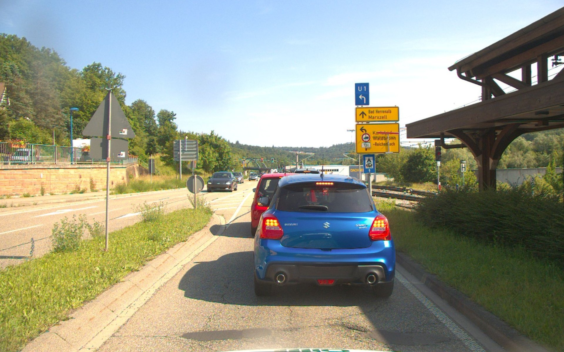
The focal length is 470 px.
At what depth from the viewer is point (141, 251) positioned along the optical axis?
295 inches

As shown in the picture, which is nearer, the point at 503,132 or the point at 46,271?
the point at 46,271

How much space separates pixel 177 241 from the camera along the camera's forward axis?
914 centimetres

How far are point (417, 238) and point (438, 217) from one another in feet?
6.56

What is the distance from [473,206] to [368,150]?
10.3m

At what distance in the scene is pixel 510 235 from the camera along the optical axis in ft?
28.0

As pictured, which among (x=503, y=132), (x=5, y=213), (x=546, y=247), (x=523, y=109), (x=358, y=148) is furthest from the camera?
(x=358, y=148)

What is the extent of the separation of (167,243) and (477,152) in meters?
8.89

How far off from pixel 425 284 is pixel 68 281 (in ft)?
15.1

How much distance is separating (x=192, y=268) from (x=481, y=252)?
484 centimetres

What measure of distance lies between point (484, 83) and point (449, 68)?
1031mm

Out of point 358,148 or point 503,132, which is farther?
point 358,148

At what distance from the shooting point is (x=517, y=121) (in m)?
10.8

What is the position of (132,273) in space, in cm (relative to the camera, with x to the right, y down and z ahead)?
(-211, 131, 650)

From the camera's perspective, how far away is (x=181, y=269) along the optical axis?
7.39m

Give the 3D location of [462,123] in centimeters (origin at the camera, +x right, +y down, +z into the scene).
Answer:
(420, -113, 1134)

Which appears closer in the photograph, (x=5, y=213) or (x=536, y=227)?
(x=536, y=227)

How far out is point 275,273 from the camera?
5.47m

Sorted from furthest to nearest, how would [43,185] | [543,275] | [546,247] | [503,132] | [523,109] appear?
[43,185], [503,132], [523,109], [546,247], [543,275]

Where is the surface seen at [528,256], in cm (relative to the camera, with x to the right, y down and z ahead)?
(389, 127, 762)

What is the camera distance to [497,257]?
24.1ft

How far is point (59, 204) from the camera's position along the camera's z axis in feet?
69.2

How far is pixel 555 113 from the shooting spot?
32.4 feet
